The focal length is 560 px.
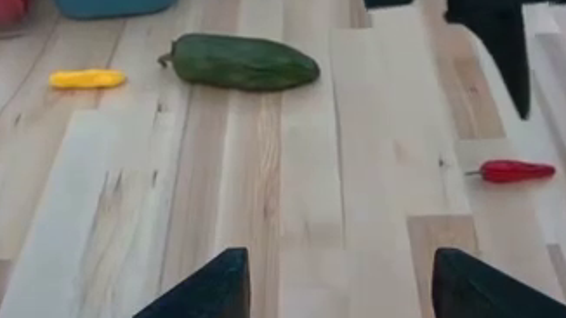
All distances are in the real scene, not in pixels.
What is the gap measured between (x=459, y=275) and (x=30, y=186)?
391 mm

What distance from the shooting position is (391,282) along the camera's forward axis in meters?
0.353

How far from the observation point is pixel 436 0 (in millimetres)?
573

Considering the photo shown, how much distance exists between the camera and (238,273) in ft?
0.306

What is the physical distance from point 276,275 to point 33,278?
15.8 cm

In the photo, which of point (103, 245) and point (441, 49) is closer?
point (103, 245)

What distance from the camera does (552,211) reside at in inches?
15.21

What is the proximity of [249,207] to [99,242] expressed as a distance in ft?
0.341

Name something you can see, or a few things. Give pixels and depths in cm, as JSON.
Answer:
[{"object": "small red chilli", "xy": [514, 171], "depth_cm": 39.9}]

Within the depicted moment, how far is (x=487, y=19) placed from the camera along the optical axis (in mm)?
281

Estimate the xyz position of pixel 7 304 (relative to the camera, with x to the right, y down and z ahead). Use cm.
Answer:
(-17.2, 9.2, 35.0)

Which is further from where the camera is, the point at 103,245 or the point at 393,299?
the point at 103,245

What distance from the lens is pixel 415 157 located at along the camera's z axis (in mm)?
426

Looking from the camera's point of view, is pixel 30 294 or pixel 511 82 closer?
pixel 511 82

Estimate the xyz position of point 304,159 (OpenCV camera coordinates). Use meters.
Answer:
(0.017, 0.000, 0.428)

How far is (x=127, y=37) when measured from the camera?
0.544 m

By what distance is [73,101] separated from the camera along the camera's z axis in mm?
482
